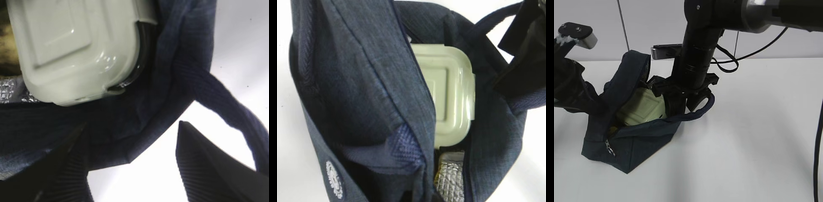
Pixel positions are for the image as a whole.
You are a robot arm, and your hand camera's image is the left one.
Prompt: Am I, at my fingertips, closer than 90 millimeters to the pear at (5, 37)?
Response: Nope

